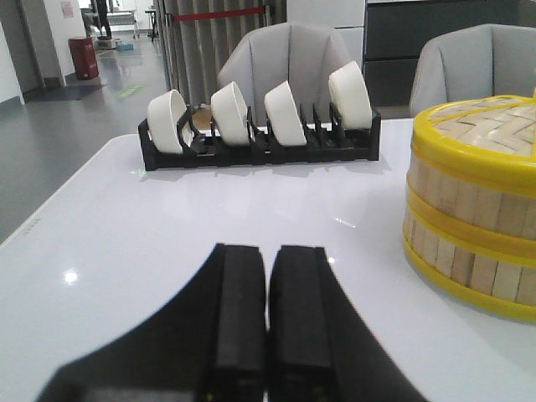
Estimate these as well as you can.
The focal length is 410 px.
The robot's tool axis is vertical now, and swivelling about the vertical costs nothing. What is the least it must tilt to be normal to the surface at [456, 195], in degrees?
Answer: 89
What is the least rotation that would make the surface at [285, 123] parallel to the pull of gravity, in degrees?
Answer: 2
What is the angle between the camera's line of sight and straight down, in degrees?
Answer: 63
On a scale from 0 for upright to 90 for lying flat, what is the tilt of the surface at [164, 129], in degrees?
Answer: 9
